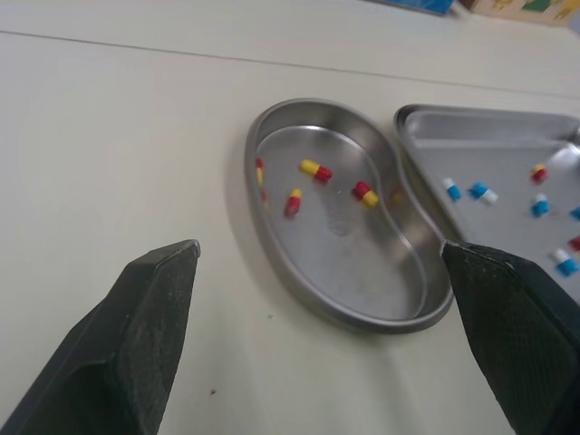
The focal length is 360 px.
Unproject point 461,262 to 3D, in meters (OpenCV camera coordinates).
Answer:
(0.044, 0.011, 0.093)

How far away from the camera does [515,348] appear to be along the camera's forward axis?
0.072 meters

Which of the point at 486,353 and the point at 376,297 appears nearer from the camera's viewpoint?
the point at 486,353

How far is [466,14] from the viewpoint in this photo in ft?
1.936

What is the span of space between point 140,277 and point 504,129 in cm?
38.8

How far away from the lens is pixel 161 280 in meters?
0.075

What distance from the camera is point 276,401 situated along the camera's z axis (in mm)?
157

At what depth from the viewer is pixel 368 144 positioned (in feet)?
0.899

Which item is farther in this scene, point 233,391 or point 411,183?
point 411,183

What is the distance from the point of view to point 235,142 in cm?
24.8

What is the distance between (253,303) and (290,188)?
0.285ft

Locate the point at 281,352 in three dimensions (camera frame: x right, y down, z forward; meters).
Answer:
(-0.005, 0.063, 0.169)

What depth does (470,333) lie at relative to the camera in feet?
0.290

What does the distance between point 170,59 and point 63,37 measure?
7.7cm

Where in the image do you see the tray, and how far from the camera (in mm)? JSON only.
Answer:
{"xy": [503, 145], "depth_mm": 363}

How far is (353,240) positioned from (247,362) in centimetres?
10.2

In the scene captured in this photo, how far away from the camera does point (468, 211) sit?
281 mm

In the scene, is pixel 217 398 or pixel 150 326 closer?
pixel 150 326
